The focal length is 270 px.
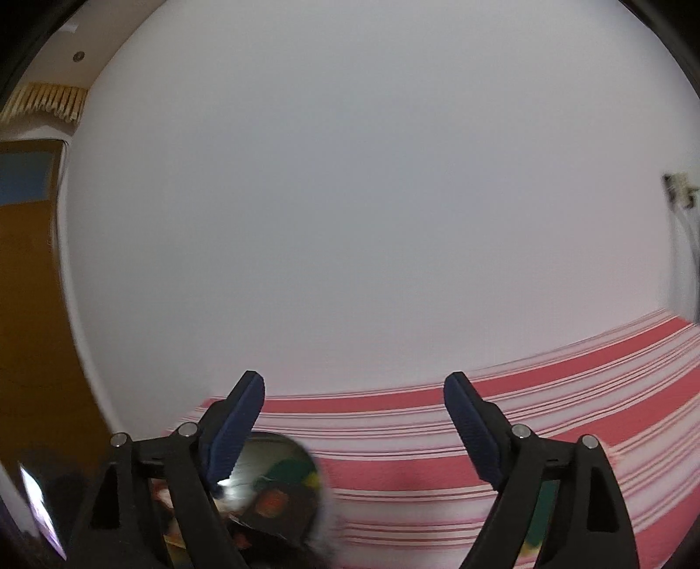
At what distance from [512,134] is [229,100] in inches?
21.04

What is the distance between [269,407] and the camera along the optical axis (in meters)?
0.524

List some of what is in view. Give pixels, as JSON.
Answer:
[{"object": "tray", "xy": [302, 455]}]

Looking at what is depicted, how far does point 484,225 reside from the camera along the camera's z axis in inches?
14.41

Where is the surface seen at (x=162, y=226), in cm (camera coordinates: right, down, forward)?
(-46.4, -17.7, 52.6)

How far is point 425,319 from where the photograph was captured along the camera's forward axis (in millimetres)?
422

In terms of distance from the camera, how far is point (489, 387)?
0.382 meters

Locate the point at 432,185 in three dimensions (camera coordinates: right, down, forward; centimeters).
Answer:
(12.1, -17.1, 37.2)

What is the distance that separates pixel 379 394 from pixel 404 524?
27.8 centimetres

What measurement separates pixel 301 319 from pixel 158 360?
1.715 ft

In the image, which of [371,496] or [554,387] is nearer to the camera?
[371,496]

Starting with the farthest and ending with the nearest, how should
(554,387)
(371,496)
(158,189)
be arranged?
(158,189)
(554,387)
(371,496)

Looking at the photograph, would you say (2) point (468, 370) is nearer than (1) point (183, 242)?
Yes

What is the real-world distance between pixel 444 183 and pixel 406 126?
111mm

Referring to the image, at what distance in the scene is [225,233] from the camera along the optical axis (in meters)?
0.480

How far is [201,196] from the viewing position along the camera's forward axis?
1.567 ft

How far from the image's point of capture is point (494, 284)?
1.250 feet

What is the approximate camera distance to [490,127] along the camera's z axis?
324mm
